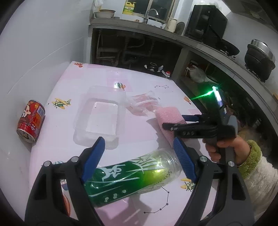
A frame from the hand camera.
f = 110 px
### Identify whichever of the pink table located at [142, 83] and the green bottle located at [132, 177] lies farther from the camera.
the pink table

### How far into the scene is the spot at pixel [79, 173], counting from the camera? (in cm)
around 6.0 centimetres

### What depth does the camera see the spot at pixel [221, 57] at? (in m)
around 0.510 metres

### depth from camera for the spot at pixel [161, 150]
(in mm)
around 178 millimetres

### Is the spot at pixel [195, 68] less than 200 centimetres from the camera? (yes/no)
yes

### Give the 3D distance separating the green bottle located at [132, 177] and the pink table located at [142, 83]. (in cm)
around 38.8 centimetres

